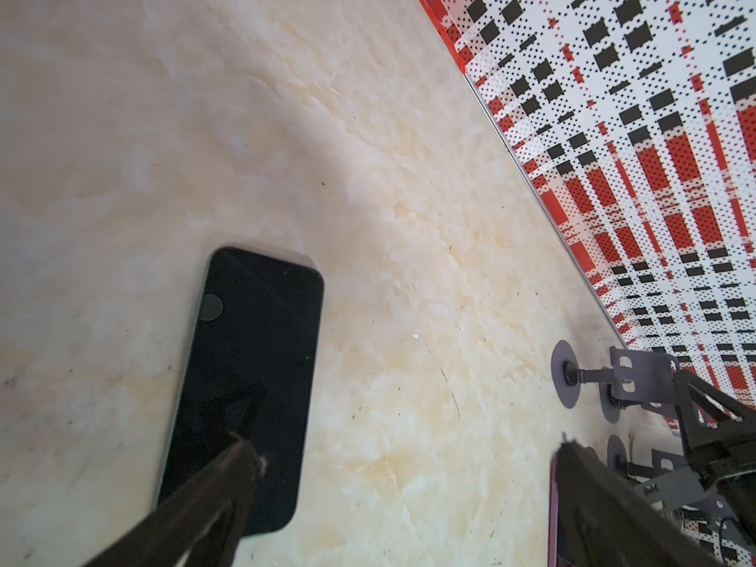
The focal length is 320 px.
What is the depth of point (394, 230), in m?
0.292
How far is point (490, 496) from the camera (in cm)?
30.8
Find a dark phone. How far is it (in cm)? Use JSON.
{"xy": [248, 376], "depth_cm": 18.4}
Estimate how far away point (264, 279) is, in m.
0.199
